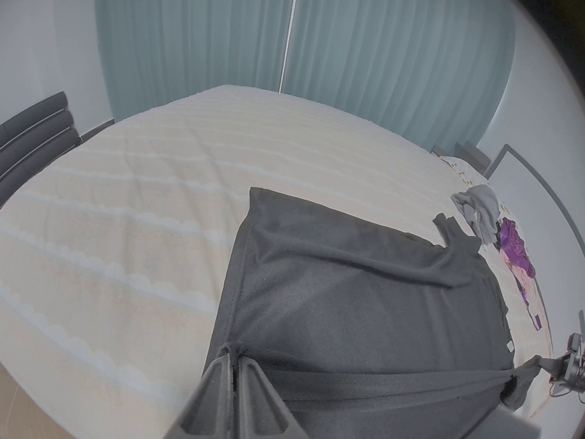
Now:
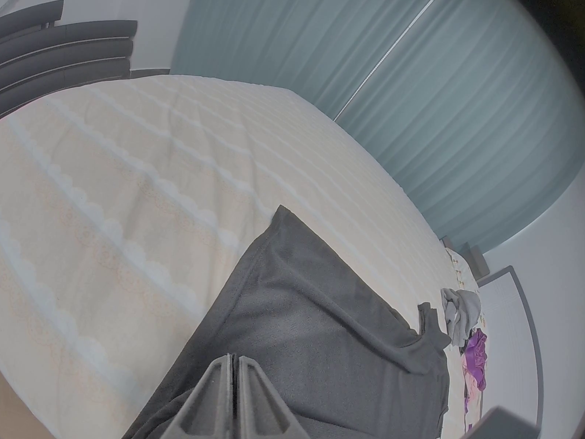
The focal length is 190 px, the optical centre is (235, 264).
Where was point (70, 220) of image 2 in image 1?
[78, 278]
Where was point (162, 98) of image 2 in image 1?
[114, 148]
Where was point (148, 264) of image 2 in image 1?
[154, 285]
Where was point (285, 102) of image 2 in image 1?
[225, 97]
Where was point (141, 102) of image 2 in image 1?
[98, 159]
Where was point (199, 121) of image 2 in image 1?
[154, 151]
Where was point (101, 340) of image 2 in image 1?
[137, 364]
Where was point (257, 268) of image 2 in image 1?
[250, 249]
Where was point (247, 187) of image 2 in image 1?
[216, 186]
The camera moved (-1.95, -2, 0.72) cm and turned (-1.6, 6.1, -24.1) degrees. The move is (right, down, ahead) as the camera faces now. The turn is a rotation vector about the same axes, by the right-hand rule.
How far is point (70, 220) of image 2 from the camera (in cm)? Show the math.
Same point in image 1: (78, 278)
Lens distortion: too large to triangulate
Depth ≈ 13.3 cm
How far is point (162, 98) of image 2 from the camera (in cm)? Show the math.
Same point in image 1: (114, 148)
Lens distortion: too large to triangulate
Depth ≈ 27.7 cm
